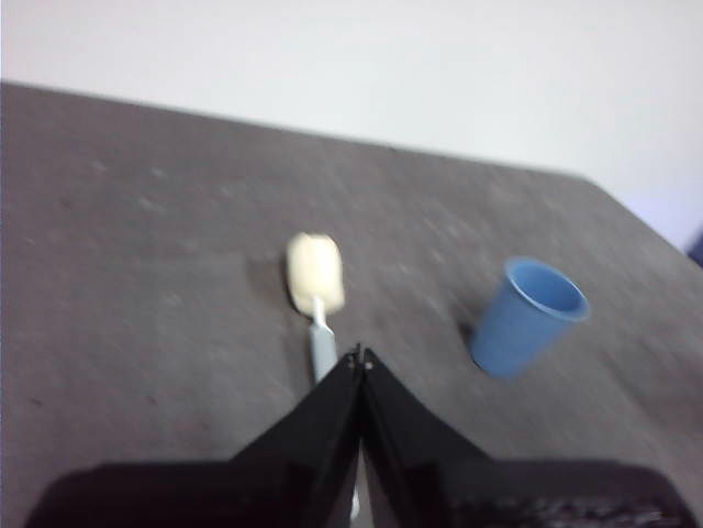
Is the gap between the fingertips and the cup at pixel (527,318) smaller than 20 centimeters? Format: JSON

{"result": false}

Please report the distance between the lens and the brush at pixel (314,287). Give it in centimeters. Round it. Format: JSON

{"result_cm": 48}

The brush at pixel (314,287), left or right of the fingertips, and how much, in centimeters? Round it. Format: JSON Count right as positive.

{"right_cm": -4}

